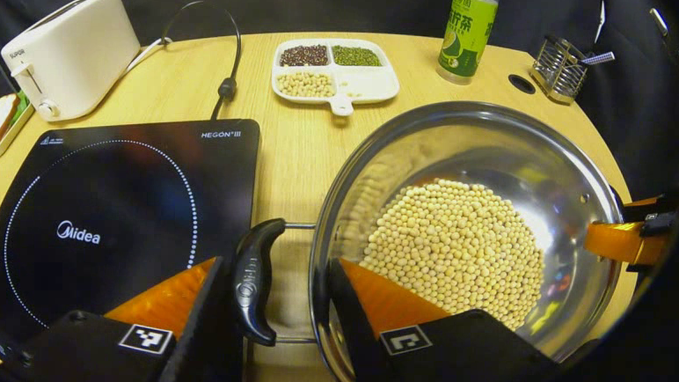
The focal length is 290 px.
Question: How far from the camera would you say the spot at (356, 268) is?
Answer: about 5.6 inches

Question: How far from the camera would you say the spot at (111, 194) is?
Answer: about 6.3 inches

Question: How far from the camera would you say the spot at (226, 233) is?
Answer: about 6.3 inches

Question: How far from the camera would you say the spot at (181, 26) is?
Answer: about 15.1 inches

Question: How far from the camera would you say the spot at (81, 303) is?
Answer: about 4.4 inches

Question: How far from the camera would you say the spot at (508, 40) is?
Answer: about 19.8 inches

